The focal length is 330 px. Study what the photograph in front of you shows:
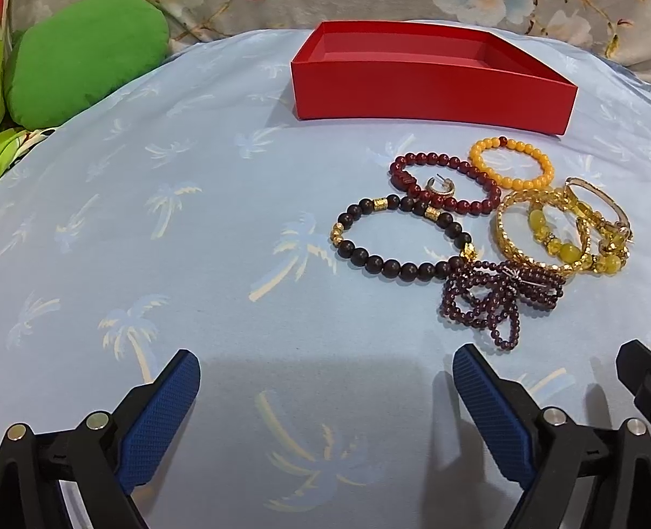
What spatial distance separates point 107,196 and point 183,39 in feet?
1.821

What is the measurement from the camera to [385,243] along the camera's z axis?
0.540ft

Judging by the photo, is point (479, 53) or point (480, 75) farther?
point (479, 53)

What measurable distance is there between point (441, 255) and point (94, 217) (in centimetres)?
22.9

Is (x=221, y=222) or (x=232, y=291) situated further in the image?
(x=221, y=222)

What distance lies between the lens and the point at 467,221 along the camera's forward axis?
17.1 cm

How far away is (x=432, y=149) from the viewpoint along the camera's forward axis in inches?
8.48

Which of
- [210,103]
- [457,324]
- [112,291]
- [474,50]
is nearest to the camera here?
[457,324]

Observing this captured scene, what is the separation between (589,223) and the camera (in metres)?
0.162

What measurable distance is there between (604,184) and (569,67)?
361 millimetres

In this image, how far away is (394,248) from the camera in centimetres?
16.2

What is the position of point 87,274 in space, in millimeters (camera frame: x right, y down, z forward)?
(-142, 7, 162)

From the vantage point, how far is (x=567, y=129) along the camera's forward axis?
24.0 cm

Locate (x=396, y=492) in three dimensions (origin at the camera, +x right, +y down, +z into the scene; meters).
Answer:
(0.024, 0.078, 0.092)

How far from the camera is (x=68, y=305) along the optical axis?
5.83 inches

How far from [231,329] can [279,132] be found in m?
0.167

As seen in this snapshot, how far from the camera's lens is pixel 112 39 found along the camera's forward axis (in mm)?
381

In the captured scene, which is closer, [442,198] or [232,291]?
[232,291]

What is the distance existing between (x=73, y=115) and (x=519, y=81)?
58.9 centimetres

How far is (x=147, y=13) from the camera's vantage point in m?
0.434

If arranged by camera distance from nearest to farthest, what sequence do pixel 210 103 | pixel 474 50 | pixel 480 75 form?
pixel 480 75
pixel 210 103
pixel 474 50

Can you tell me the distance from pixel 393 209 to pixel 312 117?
12.0 centimetres

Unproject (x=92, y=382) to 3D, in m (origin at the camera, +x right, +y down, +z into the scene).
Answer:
(-0.109, 0.056, 0.120)
